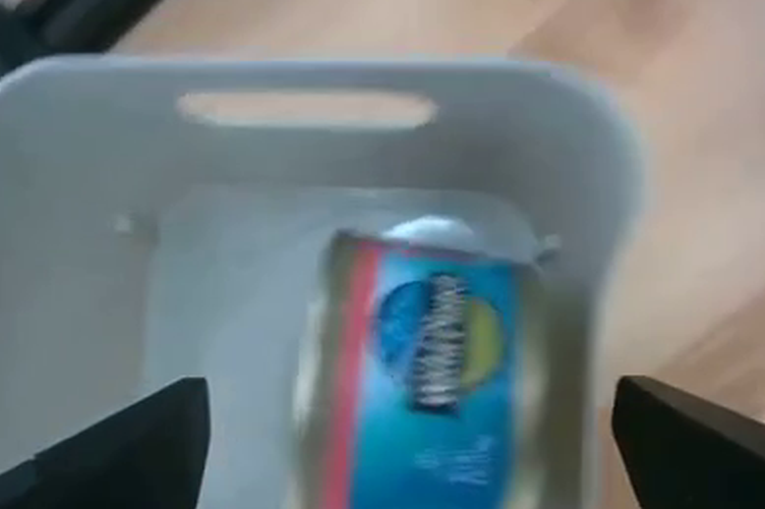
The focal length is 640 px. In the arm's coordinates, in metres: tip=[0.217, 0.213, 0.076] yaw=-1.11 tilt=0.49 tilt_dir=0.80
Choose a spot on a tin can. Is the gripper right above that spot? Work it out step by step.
Tin can: pixel (425, 370)
Spot straight below the gripper: (429, 403)
Error right in the image ≈ 0.000 m
Error up in the image ≈ 0.006 m
Image right, in the arm's axes = (cos(yaw), sin(yaw)) = (cos(-1.11), sin(-1.11)) = (0.445, -0.896)
Image up, in the arm's axes = (-sin(yaw), cos(yaw)) = (0.896, 0.445)
Move = error right × image right + error up × image up = 0.000 × (0.445, -0.896) + 0.006 × (0.896, 0.445) = (0.005, 0.003) m
Goal = tip + move = (0.217, 0.213) + (0.005, 0.003) = (0.222, 0.216) m
Distance to move = √(0.005² + 0.003²) = 0.006 m
Lined up (within 0.02 m)? 0.006 < 0.02, so yes
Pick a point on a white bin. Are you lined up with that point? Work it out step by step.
White bin: pixel (146, 219)
Spot straight below the gripper: (429, 403)
Error right in the image ≈ -0.093 m
Error up in the image ≈ 0.053 m
Image right, in the arm's axes = (cos(yaw), sin(yaw)) = (cos(-1.11), sin(-1.11)) = (0.445, -0.896)
Image up, in the arm's axes = (-sin(yaw), cos(yaw)) = (0.896, 0.445)
Move = error right × image right + error up × image up = -0.093 × (0.445, -0.896) + 0.053 × (0.896, 0.445) = (0.006, 0.107) m
Goal = tip + move = (0.217, 0.213) + (0.006, 0.107) = (0.223, 0.320) m
Distance to move = √(0.006² + 0.107²) = 0.107 m
Lined up (within 0.02 m)? 0.107 ≥ 0.02, so no
